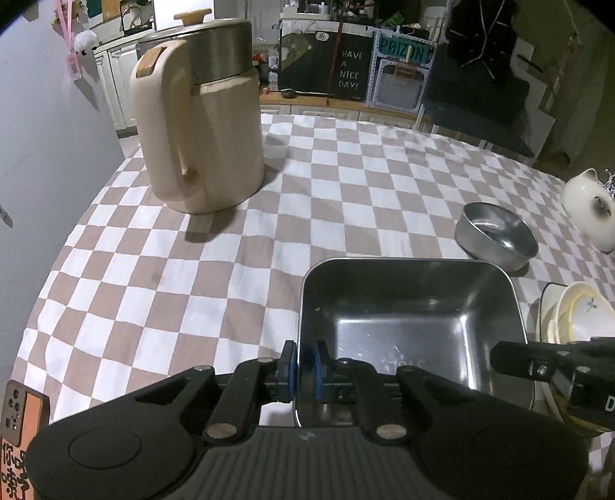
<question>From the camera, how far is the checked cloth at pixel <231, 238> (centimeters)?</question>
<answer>Its depth is about 29.7 centimeters.</answer>
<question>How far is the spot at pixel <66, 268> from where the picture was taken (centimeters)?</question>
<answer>Approximately 26.1 centimeters.</answer>
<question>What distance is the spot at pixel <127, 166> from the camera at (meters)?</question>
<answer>Estimated at 0.377 meters.</answer>
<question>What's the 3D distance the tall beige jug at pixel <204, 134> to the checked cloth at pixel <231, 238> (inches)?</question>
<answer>About 4.5 inches apart.</answer>
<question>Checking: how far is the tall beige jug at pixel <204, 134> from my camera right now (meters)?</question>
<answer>Estimated at 0.237 meters.</answer>
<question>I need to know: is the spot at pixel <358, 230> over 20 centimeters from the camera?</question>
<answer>Yes</answer>
